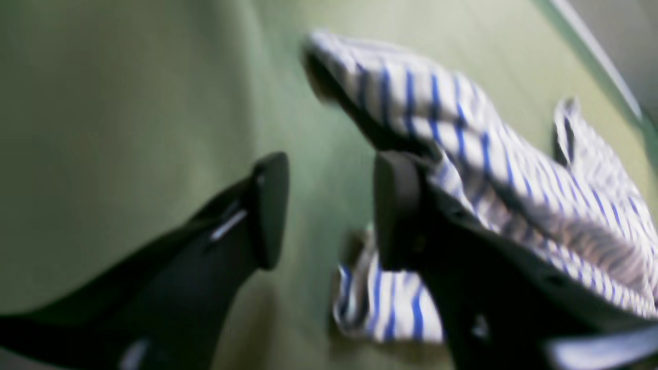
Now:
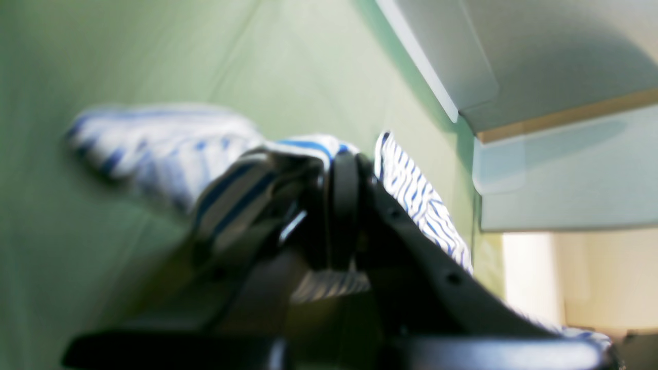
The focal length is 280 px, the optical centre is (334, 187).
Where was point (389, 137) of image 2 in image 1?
[572, 110]
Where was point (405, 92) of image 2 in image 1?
[583, 71]
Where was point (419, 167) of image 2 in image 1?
[609, 155]
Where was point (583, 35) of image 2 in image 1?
out of view
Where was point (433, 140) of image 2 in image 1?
[622, 130]
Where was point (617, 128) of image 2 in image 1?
out of view
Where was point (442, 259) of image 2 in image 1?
on the gripper
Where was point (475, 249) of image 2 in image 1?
out of view
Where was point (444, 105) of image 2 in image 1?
[629, 95]
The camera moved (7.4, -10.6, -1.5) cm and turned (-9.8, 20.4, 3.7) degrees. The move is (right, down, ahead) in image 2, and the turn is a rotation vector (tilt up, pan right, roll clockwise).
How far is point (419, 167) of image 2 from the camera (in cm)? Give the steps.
In image 1: (609, 155)
Lens distortion: small
With the camera's turn undone = (609, 155) rotated by (9.8, -20.4, -3.7) degrees = (461, 106)
Disparity in y = 106 − 167 = -61 px
Pixels from centre = 106 − 187 = -81 px
Depth = (focal length × move down − pixels from centre × move ahead) / disparity = (280 × (-10.6) − (-81) × (-1.5)) / (-61) = (-2968 − 121.5) / (-61) = -3089.5 / (-61) = 50.6 cm
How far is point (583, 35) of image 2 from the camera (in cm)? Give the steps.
In image 1: out of view, so can't triangulate
Estimated depth ≈ 50.5 cm
